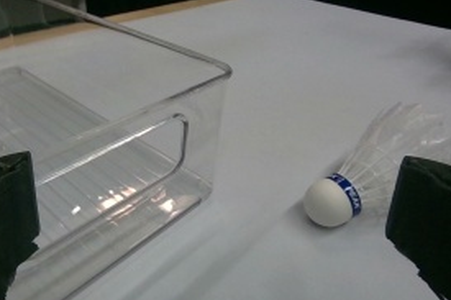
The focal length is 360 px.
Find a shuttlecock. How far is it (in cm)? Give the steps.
Pixel: (407, 131)
Edge pixels: (305, 206), (445, 128)
Apparent size = √((445 - 305)² + (206 - 128)²) = 160 px
Actual size ≈ 8.0 cm
Depth = focal length · actual size / apparent size = 360 · 8.0 / 160 = 18.0 cm
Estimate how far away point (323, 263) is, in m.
0.18
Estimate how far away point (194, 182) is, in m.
0.20
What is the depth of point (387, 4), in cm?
63.4
